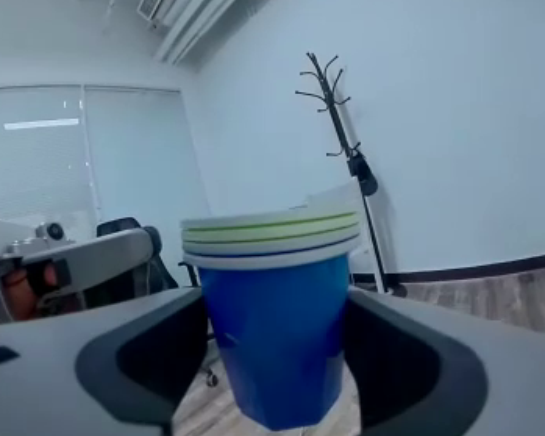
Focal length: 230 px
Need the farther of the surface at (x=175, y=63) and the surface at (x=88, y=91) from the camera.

The surface at (x=175, y=63)

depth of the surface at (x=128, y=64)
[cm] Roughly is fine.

About 207 cm

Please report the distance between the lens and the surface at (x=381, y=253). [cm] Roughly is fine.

About 168 cm

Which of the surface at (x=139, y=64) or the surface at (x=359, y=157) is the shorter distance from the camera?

The surface at (x=359, y=157)

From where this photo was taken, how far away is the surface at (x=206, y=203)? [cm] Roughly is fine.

About 285 cm

